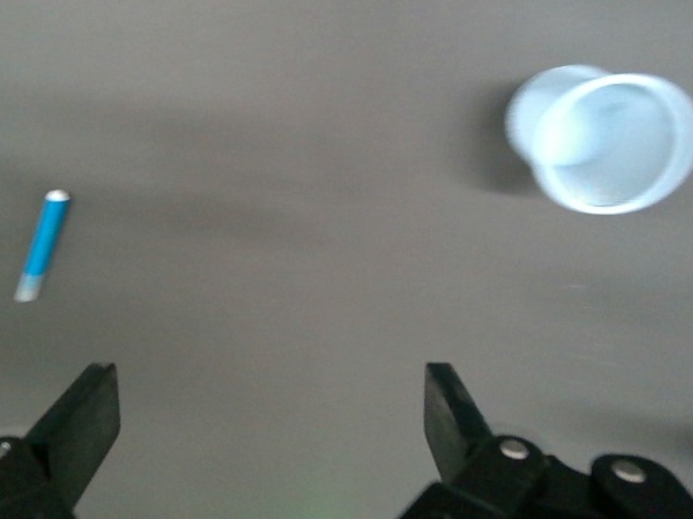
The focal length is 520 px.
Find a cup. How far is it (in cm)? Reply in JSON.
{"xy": [608, 141], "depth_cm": 40.1}
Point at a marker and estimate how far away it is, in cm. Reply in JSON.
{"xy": [56, 204], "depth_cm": 49.8}
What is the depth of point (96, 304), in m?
0.539
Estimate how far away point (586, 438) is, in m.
0.508
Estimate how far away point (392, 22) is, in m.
0.407
